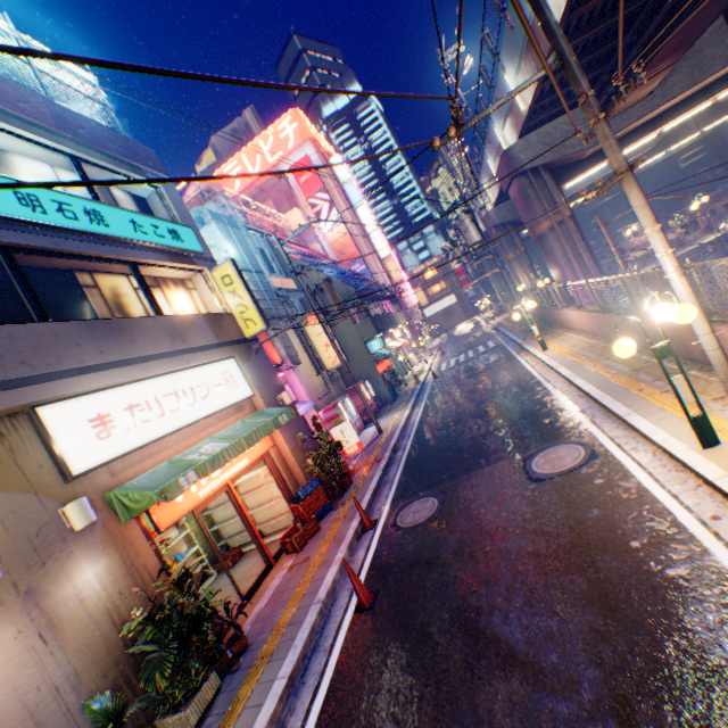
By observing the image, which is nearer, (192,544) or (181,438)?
(181,438)

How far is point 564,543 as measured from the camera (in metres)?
5.27

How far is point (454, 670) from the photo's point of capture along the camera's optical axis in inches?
169

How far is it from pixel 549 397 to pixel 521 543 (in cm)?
622

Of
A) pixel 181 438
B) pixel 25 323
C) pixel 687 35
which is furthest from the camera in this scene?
pixel 687 35

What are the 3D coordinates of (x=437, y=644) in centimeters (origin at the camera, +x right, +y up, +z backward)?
(96, -366, -475)

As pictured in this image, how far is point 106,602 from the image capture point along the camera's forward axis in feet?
18.5

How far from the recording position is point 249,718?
16.0 ft

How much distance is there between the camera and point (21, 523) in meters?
5.18

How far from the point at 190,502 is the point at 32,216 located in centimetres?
647

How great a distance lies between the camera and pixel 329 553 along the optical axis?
8.15 m

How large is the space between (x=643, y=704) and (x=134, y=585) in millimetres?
6926

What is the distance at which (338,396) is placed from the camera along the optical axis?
20.7m

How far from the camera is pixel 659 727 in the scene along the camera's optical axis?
295cm

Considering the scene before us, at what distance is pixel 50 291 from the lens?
7.54 metres

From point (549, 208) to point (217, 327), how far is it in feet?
57.5

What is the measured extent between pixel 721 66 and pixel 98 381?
26.1 m

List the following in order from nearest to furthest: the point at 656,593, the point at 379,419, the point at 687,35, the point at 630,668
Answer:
1. the point at 630,668
2. the point at 656,593
3. the point at 687,35
4. the point at 379,419

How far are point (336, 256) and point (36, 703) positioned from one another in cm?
4374

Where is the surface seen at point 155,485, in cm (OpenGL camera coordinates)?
(-377, -219, -657)

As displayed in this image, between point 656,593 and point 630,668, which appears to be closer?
point 630,668

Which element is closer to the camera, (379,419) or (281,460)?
(281,460)

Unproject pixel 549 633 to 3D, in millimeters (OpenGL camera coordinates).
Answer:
(2112, -3054, -4133)
